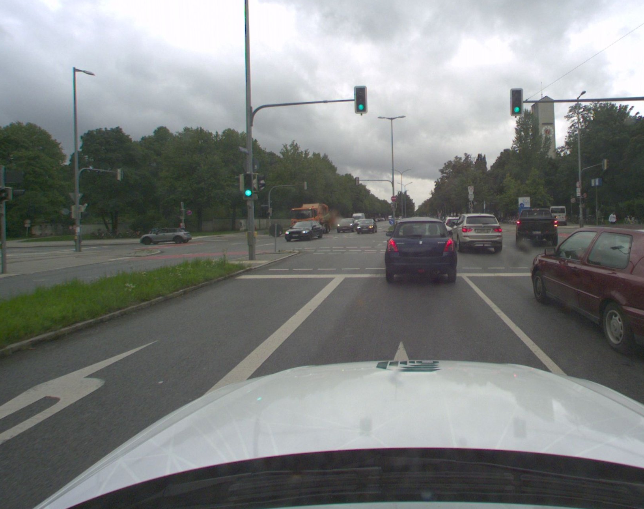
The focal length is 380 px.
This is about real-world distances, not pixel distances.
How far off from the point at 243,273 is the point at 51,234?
6163cm

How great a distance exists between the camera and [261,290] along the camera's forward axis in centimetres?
868

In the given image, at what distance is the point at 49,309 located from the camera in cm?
646

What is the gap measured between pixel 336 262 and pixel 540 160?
212 feet

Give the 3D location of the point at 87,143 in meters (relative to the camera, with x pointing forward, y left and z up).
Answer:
(50.80, 26.62, 13.11)

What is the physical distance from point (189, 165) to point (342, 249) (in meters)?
43.2

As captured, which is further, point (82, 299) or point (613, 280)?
point (82, 299)

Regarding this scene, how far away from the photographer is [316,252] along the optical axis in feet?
56.8

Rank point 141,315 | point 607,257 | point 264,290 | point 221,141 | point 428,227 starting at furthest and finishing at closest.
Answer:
point 221,141 → point 264,290 → point 428,227 → point 141,315 → point 607,257

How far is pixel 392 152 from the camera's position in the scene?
135 ft

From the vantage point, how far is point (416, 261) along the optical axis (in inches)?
322

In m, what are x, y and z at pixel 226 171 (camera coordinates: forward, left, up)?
(55.40, 12.45, 11.41)

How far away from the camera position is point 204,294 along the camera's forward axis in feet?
28.2

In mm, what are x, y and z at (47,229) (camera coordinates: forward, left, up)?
(61964, 36469, 3811)

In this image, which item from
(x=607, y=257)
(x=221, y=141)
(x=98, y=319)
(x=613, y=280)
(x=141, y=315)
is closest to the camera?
(x=613, y=280)

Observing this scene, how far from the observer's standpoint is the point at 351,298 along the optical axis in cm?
738

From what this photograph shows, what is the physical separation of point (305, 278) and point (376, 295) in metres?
2.83

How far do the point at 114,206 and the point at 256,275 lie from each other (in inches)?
1967

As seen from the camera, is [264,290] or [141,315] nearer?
[141,315]

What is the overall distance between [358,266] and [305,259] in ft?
10.4

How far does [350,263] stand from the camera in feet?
41.8

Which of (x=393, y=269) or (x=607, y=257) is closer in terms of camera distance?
(x=607, y=257)

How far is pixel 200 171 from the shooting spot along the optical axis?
168ft
